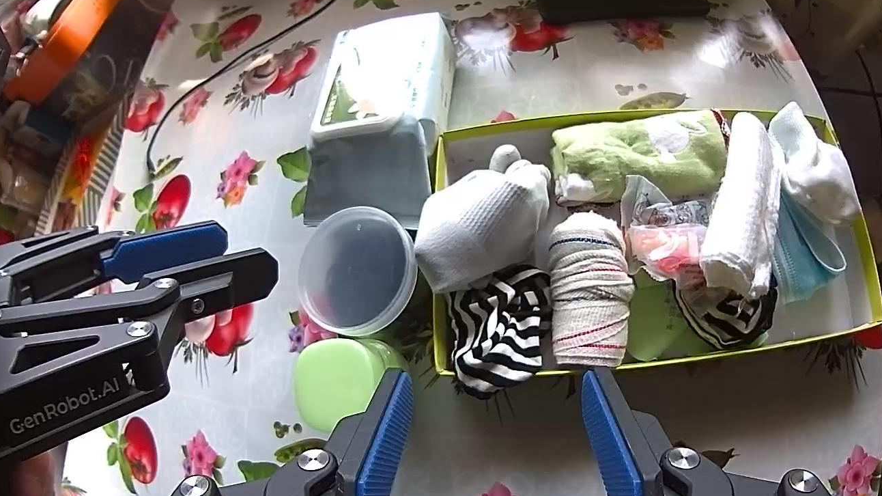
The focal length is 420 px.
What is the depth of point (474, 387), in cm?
19.6
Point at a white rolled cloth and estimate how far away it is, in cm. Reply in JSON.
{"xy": [745, 208], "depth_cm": 17.3}
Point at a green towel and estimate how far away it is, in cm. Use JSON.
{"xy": [646, 154], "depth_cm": 23.0}
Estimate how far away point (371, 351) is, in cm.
20.4
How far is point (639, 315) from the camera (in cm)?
23.0
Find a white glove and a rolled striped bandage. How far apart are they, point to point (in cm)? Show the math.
White glove: at (478, 222), depth ≈ 20.9 cm
Rolled striped bandage: at (591, 297), depth ≈ 20.6 cm
Difference across the image ≈ 6.8 cm
Depth difference = 20.9 - 20.6 = 0.3 cm
Distance = √(difference across the image² + depth difference²) = √(6.8² + 0.3²) = 6.8 cm
